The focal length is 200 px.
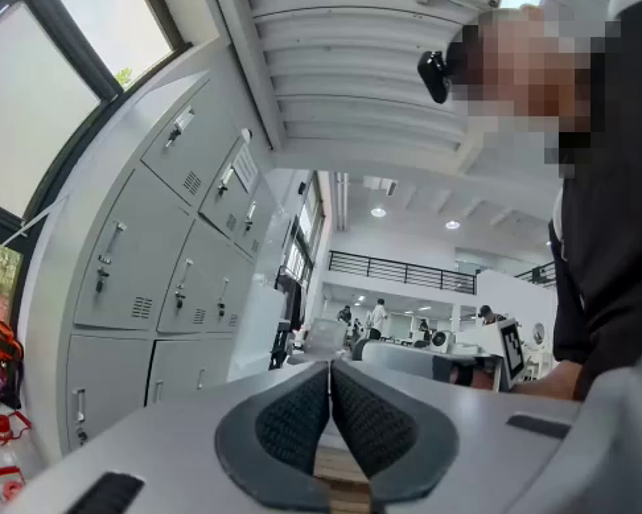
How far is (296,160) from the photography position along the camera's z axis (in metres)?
2.079

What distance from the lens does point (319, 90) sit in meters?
1.495

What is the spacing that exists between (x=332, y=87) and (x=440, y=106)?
935 millimetres

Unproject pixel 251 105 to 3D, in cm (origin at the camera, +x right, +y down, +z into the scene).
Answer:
(-62.9, -137.3, 152.3)

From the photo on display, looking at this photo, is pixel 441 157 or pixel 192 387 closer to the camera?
pixel 192 387

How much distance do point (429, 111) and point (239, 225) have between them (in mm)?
1793

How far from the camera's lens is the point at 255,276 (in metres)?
1.285

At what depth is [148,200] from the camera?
480mm

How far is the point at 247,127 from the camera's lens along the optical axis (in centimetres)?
157.4

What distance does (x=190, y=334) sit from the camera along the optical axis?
710 mm

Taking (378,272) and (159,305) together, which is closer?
(159,305)

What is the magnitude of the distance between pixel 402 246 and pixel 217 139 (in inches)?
162.83

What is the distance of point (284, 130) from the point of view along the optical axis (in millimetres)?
1965

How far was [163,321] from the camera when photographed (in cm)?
57.0

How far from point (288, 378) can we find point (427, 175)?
221.8 cm

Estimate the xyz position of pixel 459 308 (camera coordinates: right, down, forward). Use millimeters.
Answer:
(2997, 1093, 3687)

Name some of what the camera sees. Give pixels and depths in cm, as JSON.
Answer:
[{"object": "lockers", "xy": [160, 266], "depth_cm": 55.7}]
